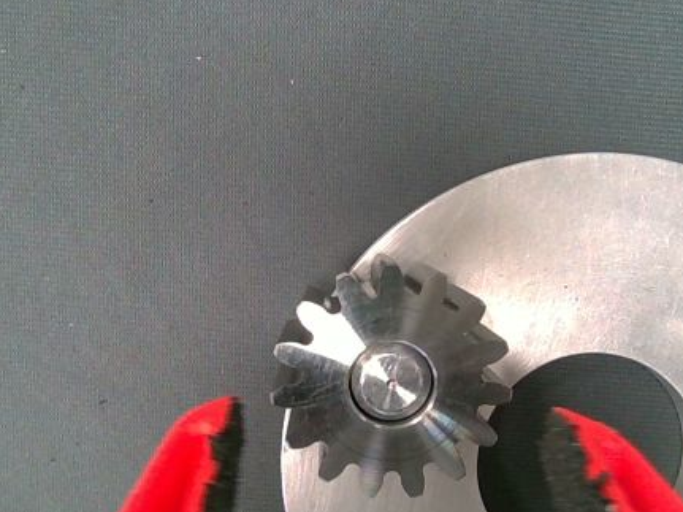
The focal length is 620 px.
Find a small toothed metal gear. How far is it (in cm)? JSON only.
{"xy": [387, 387], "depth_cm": 10.2}
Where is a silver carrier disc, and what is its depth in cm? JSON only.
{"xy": [617, 254], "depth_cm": 12.2}
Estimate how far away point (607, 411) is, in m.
0.132
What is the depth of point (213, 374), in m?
0.137
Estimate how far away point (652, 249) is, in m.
0.121
